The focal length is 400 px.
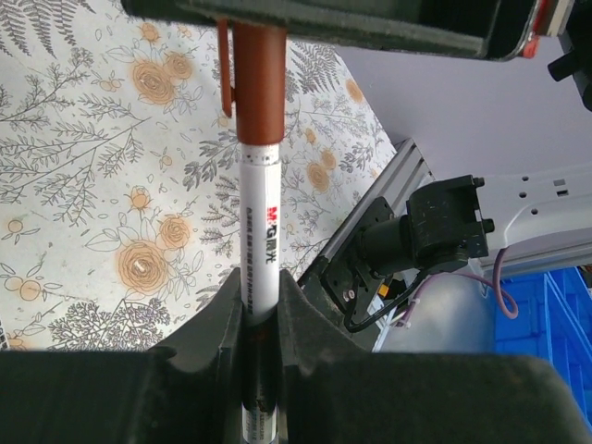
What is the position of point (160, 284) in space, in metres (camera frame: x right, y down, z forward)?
(-0.104, 0.048, 0.298)

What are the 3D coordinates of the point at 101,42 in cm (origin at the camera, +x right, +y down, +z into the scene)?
(-16.5, -15.3, 32.5)

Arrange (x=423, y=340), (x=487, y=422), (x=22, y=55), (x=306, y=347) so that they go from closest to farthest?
1. (x=487, y=422)
2. (x=306, y=347)
3. (x=22, y=55)
4. (x=423, y=340)

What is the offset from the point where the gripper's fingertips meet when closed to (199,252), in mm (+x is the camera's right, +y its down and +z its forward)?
(-69, 5, 184)

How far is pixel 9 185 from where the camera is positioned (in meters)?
0.24

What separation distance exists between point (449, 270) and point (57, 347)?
0.35 metres

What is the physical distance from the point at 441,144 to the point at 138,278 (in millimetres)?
597

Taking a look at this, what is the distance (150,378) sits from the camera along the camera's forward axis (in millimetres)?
32

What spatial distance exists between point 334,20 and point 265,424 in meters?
0.10

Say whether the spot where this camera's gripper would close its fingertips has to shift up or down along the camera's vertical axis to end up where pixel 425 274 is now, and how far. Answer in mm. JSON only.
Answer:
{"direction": "down", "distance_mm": 33}

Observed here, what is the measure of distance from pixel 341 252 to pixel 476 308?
0.37m

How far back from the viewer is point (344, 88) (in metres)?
0.61

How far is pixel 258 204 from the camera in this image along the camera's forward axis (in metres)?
0.09

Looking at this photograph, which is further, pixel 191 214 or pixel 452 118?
pixel 452 118

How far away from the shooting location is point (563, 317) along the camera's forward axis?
0.77m

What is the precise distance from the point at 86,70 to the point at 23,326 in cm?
20.1

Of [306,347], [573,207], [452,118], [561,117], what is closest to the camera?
[306,347]

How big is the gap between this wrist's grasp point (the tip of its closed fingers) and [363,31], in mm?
98

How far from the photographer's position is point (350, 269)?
1.515 ft

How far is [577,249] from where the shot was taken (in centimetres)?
65.5

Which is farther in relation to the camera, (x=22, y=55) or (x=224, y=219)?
(x=224, y=219)

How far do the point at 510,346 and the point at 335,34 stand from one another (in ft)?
2.38

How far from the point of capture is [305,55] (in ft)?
1.84

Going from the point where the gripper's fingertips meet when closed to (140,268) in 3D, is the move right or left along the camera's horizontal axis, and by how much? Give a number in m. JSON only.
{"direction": "left", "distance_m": 0.103}

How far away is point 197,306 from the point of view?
31.5cm

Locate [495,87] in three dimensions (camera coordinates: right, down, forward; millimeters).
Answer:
(304, -207, 631)
